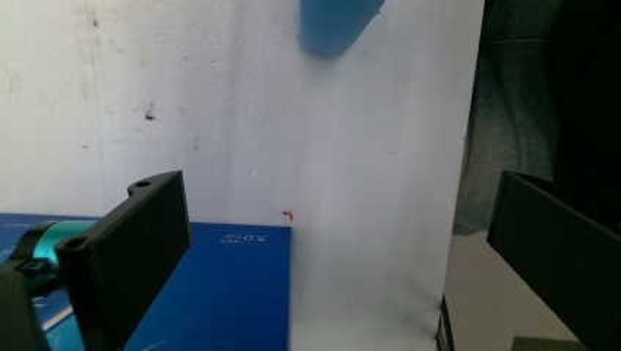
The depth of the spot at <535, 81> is 330 mm.
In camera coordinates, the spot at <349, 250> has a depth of 279 mm.
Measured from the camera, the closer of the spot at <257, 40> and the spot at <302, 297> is the spot at <257, 40>.
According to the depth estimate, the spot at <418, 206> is 275 mm from the camera.
